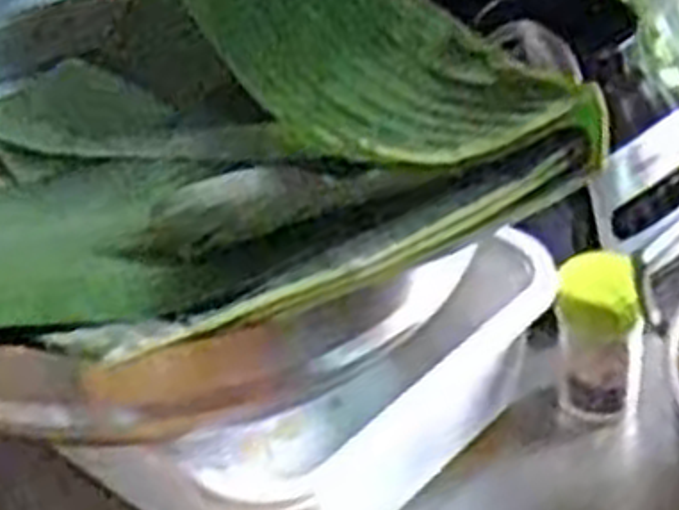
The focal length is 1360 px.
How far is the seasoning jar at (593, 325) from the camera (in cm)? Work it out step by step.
Opposite edges: (597, 249), (605, 422)
Physical size ≈ 9.1 cm
Apparent size = √((605 - 597)² + (422 - 249)²) = 173 px
Depth = focal length × physical size / apparent size = 1360 × 9.1 / 173 = 71.5 cm
